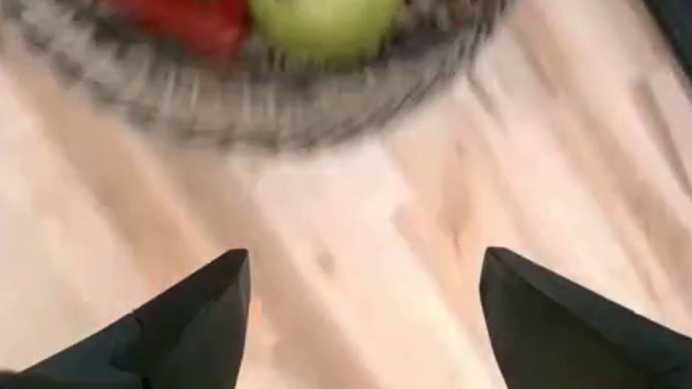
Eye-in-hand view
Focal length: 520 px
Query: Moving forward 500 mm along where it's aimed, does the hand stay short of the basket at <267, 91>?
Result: no
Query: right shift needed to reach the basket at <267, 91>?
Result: no
